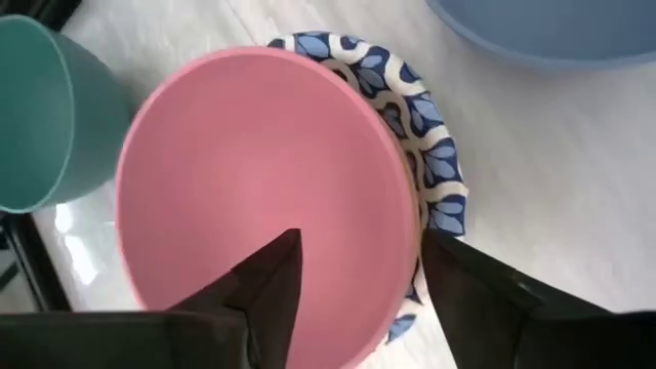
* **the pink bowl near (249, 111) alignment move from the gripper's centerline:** left 5.5 cm / up 3.3 cm
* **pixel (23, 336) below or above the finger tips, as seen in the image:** below
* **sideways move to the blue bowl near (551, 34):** right 10.7 cm
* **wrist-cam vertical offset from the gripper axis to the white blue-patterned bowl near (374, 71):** up 5.4 cm
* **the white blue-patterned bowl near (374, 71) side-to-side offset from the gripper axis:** right 1.2 cm
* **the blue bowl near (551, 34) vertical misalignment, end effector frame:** up 7.2 cm
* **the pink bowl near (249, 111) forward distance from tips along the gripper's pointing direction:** 8.8 cm
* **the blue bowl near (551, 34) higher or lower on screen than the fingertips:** higher
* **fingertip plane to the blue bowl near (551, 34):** 9.5 cm
